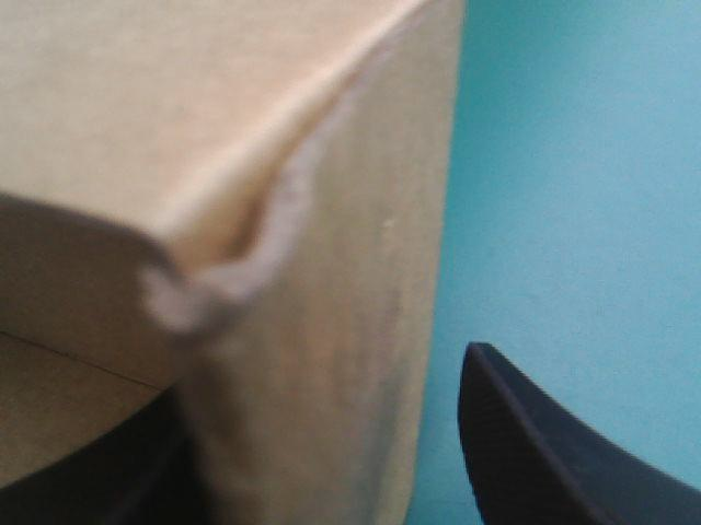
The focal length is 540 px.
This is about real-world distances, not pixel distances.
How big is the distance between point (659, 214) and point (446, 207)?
0.319 feet

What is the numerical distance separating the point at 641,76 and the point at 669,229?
0.094 m

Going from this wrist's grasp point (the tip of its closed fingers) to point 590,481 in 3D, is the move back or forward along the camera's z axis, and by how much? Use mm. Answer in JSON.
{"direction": "back", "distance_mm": 52}

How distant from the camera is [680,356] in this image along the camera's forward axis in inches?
8.75

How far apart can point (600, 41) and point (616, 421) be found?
210mm

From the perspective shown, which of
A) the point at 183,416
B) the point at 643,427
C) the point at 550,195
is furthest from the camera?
the point at 550,195

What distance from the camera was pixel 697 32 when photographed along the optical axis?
0.303 m

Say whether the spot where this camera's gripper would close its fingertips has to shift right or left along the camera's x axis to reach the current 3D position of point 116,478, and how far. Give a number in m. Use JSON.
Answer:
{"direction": "left", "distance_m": 0.030}

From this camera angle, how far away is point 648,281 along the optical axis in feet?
0.785

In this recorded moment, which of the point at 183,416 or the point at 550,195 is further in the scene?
the point at 550,195

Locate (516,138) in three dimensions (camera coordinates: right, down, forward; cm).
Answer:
(8.8, -5.2, 28.5)

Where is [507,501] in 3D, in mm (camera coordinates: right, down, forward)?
(26, 44, 91)

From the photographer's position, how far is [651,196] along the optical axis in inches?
10.19

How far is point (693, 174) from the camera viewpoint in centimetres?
26.1

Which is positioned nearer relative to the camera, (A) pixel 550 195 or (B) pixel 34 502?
(B) pixel 34 502

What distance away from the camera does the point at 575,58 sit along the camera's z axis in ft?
1.001

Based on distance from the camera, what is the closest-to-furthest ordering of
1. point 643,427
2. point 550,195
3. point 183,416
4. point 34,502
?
1. point 34,502
2. point 183,416
3. point 643,427
4. point 550,195

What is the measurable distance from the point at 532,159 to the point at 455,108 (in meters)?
0.052

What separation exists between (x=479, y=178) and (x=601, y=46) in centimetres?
11.2

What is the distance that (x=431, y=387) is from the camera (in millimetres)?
230

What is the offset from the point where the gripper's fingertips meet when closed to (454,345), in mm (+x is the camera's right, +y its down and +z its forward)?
(44, 15, 114)

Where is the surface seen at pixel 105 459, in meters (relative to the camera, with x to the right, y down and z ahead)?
(-0.033, 0.030, 0.073)

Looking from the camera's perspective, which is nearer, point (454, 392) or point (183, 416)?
point (183, 416)

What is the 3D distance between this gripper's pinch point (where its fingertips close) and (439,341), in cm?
12.3

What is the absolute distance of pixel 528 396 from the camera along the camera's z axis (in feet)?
0.310

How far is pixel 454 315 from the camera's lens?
0.243 m

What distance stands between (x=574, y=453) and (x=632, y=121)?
249 millimetres
